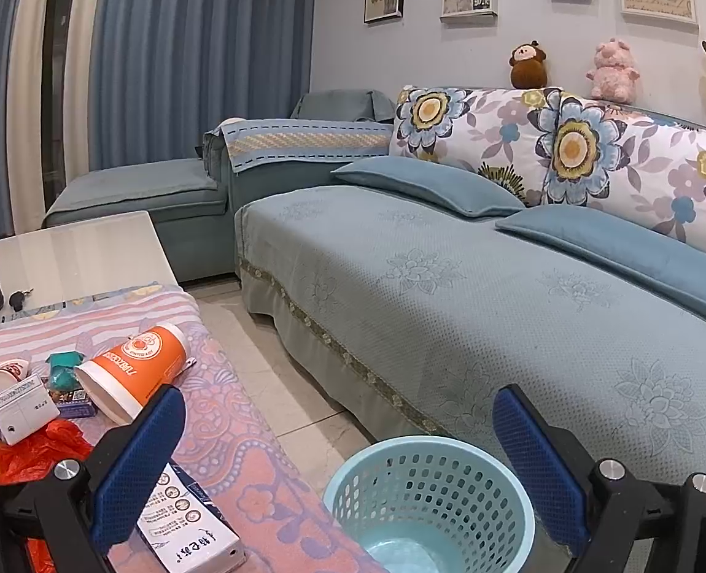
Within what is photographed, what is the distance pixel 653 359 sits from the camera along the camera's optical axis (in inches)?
15.79

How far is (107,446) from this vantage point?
6.7 centimetres

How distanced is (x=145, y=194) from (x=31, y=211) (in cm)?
127.5

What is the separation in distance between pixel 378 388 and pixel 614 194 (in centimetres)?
72.9

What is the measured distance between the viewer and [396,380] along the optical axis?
0.669 meters

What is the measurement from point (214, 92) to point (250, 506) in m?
2.431

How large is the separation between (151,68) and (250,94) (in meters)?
0.703

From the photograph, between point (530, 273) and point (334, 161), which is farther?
point (334, 161)

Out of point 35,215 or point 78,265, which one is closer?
point 78,265

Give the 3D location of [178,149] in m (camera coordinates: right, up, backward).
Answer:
(-1.106, 0.875, -2.118)

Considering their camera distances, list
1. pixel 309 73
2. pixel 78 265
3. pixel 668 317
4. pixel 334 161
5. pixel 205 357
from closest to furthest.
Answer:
pixel 205 357, pixel 668 317, pixel 78 265, pixel 334 161, pixel 309 73

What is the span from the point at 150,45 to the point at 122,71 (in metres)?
0.240

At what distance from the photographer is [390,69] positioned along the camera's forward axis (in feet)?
5.789

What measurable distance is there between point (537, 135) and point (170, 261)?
136.7cm

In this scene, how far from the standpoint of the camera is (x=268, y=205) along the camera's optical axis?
1.085 m

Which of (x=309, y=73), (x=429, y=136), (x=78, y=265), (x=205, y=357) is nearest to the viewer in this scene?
(x=205, y=357)

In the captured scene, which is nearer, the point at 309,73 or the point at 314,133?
the point at 314,133

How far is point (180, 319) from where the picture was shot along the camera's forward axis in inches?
19.45

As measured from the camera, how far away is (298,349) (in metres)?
0.997

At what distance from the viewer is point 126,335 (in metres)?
0.445

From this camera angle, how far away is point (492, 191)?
3.259ft

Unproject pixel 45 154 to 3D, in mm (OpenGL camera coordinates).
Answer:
(-1924, 837, -1685)

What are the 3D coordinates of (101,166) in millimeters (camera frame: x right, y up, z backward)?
(-1542, 742, -1874)
